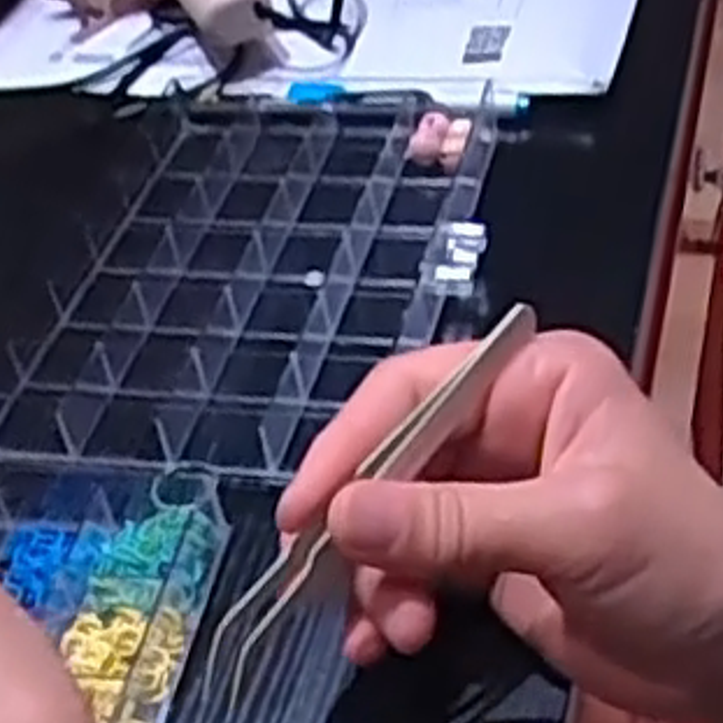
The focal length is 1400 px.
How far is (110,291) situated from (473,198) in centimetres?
14.5

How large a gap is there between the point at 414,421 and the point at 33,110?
341 mm

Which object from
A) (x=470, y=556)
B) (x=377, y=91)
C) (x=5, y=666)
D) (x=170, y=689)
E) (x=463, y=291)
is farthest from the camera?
(x=377, y=91)

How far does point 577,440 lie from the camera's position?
335 mm

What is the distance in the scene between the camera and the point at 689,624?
31.6 centimetres

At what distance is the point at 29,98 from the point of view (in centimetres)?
62.2

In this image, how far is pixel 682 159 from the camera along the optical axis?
59.5 cm

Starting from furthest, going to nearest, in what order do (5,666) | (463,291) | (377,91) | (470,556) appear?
(377,91) > (463,291) > (470,556) > (5,666)

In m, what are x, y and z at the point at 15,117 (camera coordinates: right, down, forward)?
(-0.148, -0.104, 0.606)

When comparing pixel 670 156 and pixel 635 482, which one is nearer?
pixel 635 482

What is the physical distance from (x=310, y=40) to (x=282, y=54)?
1.4 centimetres

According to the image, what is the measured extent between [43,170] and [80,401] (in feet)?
0.47

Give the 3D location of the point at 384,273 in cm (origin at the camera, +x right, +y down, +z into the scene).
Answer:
(0.8, -3.2, 49.9)

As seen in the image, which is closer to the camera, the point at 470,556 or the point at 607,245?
the point at 470,556

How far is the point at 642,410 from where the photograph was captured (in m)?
0.35

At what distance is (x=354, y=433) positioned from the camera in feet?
1.10

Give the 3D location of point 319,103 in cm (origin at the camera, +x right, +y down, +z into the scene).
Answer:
(-1.7, -10.8, 58.5)

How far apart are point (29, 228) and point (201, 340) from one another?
0.415ft

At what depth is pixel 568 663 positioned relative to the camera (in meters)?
0.35

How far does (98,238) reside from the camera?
0.52m

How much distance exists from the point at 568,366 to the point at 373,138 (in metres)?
0.25

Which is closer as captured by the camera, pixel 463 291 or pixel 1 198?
pixel 463 291

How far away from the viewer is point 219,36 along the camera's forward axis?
0.61 metres
